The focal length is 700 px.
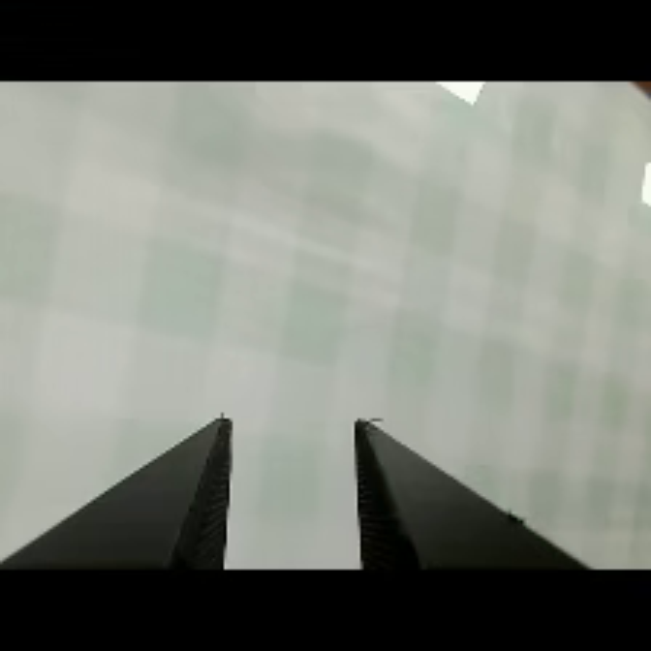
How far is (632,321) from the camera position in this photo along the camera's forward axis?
0.550 m

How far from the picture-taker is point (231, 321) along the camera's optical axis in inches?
12.97

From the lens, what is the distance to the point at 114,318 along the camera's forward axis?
0.295 m

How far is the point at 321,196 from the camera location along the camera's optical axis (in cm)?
35.6

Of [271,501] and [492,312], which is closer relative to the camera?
[271,501]

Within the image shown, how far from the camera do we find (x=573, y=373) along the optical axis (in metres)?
0.505

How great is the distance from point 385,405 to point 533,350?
139 mm

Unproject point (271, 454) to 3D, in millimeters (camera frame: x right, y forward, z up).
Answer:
(-16, 348, -59)

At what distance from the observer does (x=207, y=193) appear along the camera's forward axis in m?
0.317

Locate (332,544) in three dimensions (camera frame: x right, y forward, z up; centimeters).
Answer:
(1.6, 37.5, -11.2)

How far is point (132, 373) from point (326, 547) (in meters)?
0.149

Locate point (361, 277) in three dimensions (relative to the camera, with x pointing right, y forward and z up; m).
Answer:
(0.032, 0.377, 0.032)

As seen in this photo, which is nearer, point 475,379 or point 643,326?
point 475,379

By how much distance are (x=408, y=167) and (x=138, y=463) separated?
0.218 m

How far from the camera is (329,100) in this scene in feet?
1.167

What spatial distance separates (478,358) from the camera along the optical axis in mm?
440

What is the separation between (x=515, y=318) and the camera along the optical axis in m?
0.460

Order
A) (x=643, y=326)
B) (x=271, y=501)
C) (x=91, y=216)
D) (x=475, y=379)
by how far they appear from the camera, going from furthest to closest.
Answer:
(x=643, y=326) → (x=475, y=379) → (x=271, y=501) → (x=91, y=216)

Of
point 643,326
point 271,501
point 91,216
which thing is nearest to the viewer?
point 91,216

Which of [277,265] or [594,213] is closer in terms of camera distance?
[277,265]

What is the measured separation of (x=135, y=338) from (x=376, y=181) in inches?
6.33

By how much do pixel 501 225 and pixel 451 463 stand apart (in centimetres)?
15.4

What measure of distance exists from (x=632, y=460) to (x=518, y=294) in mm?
205
